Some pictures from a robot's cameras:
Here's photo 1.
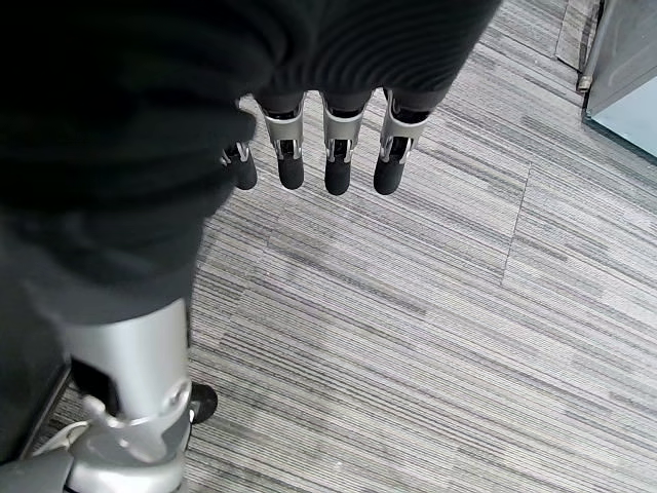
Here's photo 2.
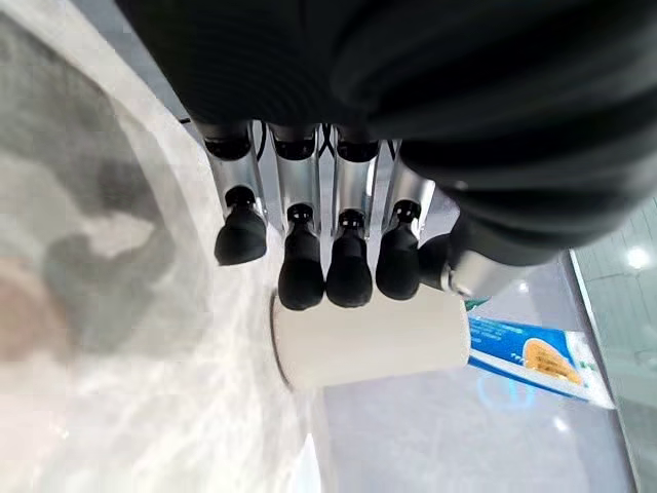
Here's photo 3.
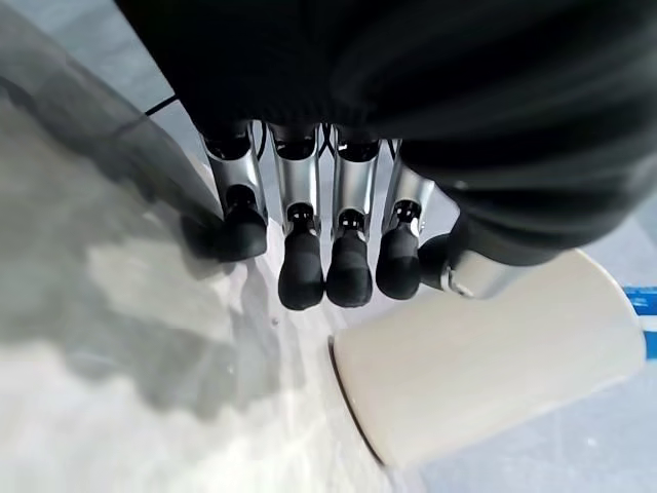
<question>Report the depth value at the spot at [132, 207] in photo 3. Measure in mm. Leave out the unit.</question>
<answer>76</answer>
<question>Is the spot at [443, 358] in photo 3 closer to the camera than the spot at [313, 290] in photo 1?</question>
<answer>Yes</answer>
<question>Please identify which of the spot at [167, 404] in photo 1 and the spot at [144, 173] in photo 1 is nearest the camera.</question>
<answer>spot at [144, 173] in photo 1</answer>
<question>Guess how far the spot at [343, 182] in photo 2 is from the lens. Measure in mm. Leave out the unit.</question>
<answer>128</answer>
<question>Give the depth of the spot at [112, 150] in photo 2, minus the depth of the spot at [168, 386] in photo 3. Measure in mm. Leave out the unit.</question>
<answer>43</answer>
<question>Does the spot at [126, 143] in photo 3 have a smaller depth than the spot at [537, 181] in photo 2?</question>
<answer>No</answer>
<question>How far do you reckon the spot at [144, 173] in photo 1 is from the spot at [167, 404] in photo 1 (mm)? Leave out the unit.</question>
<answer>92</answer>
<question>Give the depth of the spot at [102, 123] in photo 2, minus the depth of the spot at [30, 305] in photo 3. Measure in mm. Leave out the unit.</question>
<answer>58</answer>
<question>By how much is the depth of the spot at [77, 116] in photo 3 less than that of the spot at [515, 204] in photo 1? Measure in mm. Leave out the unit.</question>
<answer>637</answer>
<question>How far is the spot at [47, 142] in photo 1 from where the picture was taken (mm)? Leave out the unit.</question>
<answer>46</answer>
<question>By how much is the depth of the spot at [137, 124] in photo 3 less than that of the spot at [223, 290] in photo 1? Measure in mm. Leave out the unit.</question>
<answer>469</answer>
